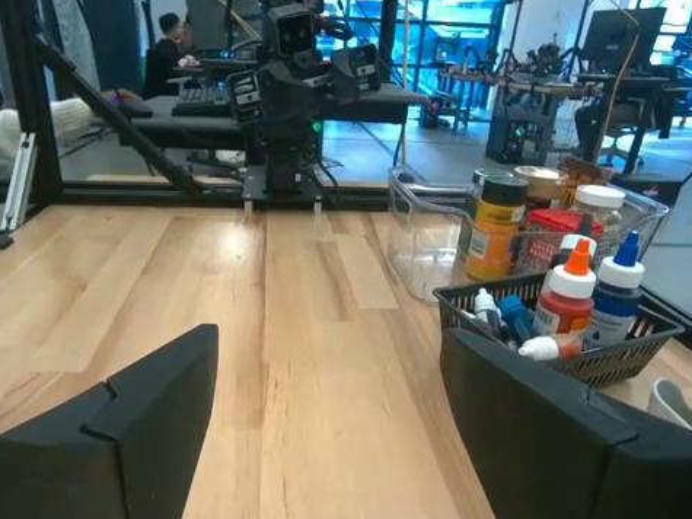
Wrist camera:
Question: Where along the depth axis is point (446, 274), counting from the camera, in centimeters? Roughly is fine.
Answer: 56 cm

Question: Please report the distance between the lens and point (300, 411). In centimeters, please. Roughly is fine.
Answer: 33 cm

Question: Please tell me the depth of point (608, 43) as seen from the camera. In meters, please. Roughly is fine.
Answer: 4.18 m

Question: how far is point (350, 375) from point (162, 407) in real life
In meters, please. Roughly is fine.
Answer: 0.32 m

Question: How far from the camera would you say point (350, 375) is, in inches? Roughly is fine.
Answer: 15 in

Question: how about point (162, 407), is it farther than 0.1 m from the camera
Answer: no

